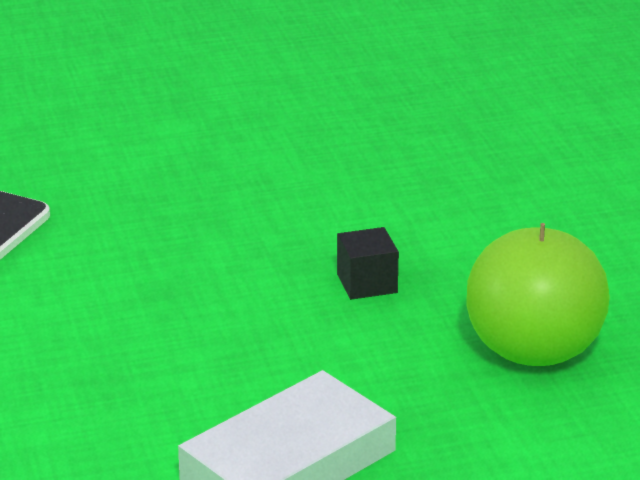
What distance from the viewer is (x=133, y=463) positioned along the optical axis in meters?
0.952

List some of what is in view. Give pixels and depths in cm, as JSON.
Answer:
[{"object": "block", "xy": [367, 263], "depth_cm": 107.4}]

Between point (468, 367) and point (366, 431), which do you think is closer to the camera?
point (366, 431)

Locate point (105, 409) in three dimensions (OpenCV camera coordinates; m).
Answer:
(-0.115, 0.091, 0.992)

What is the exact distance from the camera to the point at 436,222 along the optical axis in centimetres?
116.1

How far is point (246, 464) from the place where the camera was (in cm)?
91.4

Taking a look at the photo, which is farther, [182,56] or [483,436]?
[182,56]

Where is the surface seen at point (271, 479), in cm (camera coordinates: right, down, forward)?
(-2.4, 11.7, 90.4)

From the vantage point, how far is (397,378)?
1.017 m

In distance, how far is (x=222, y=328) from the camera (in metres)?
1.059

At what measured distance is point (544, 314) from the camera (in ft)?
3.226

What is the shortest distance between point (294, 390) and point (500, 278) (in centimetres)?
12.7

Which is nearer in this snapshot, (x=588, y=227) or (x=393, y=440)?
(x=393, y=440)

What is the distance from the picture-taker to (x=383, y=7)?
1444mm

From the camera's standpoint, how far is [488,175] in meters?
1.213

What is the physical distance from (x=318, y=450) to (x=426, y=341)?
14.6 cm

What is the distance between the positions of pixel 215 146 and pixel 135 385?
278mm

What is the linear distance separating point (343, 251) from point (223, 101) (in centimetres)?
25.7
